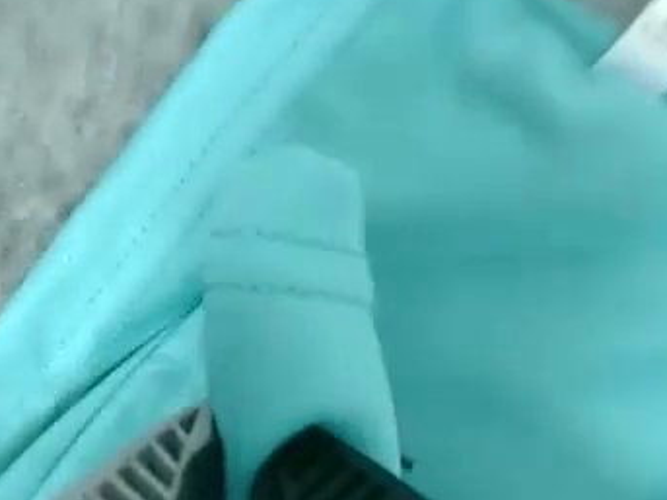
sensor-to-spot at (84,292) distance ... 14 cm
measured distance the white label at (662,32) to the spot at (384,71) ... 5 cm
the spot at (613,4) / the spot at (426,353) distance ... 7 cm
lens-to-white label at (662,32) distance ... 16 cm
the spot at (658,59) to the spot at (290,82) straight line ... 7 cm
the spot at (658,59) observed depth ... 16 cm
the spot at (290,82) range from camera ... 15 cm
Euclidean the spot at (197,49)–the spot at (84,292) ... 4 cm
